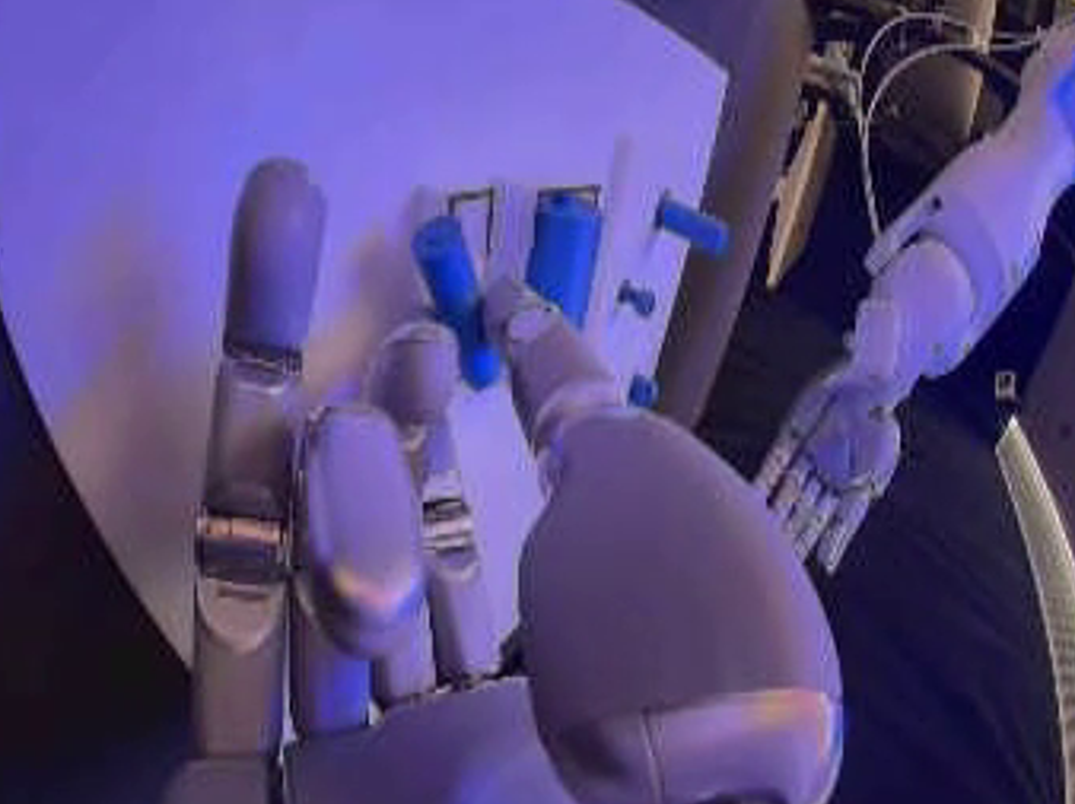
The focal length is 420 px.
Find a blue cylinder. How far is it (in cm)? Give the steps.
Location: (567, 230)
Endpoints: (532, 253), (592, 263)
Size in the image = √((592 - 532)² + (263 - 253)²) = 61 px
Actual size ≈ 2.2 cm
Distance = focal length × actual size / size in the image = 420 × 2.2 / 61 = 15.1 cm
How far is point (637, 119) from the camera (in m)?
0.19
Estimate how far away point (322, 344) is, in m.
0.12
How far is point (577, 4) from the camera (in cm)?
13.1
